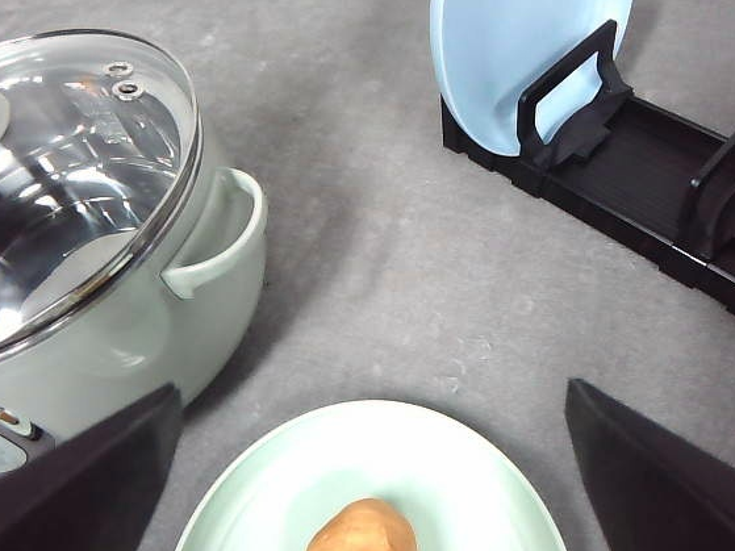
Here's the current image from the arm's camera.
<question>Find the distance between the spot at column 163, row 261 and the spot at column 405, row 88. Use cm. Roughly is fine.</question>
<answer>Roughly 32 centimeters.</answer>
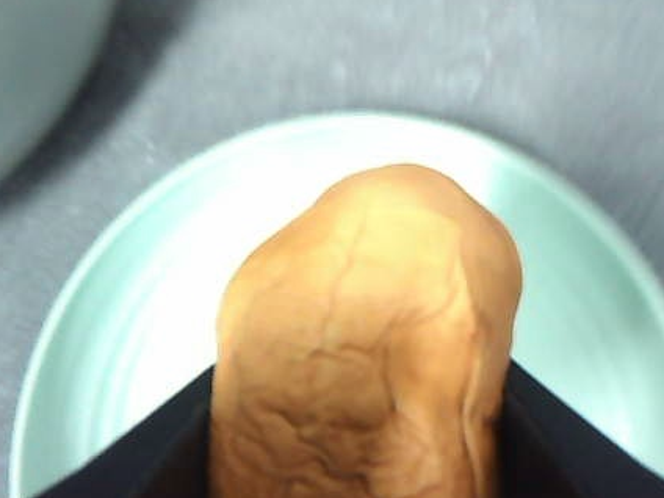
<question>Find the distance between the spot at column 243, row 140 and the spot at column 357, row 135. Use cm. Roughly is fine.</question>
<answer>Roughly 4 centimeters.</answer>
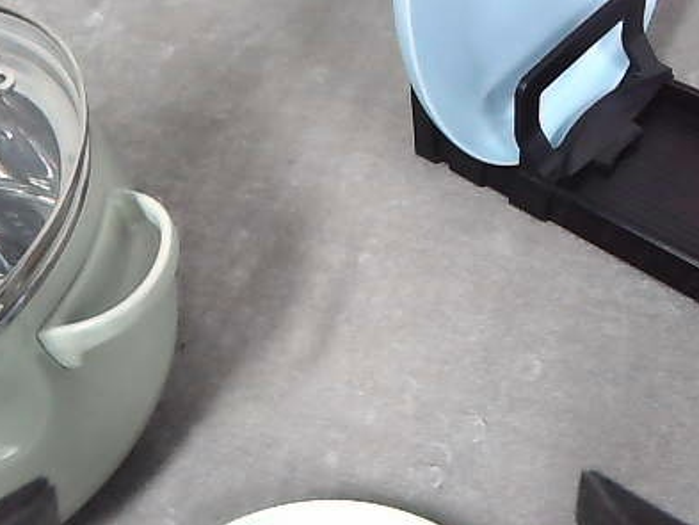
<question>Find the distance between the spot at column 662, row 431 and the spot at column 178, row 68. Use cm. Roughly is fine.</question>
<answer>Roughly 40 centimeters.</answer>
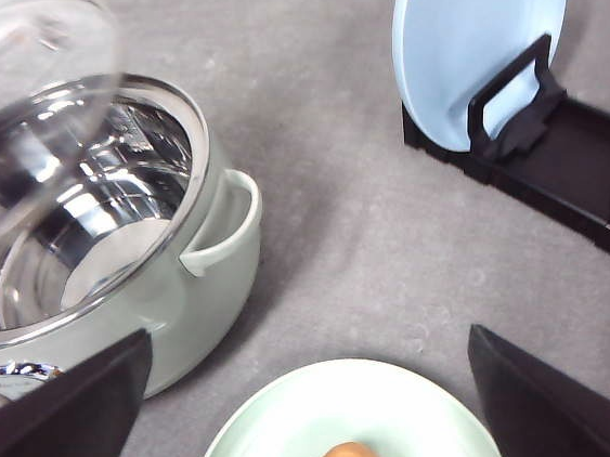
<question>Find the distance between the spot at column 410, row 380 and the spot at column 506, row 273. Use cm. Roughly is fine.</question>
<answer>Roughly 12 centimeters.</answer>
